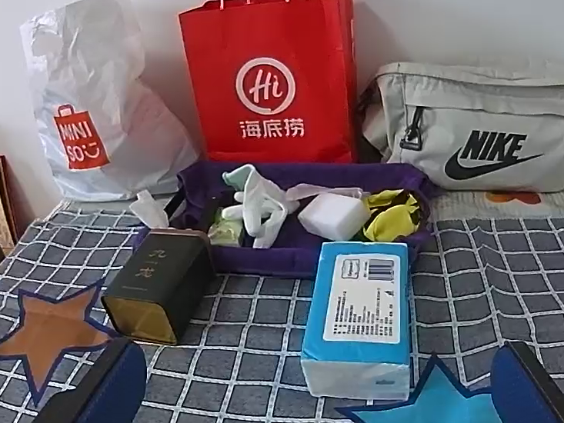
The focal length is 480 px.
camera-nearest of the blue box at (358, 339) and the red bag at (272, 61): The blue box
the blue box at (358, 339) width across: 8.7cm
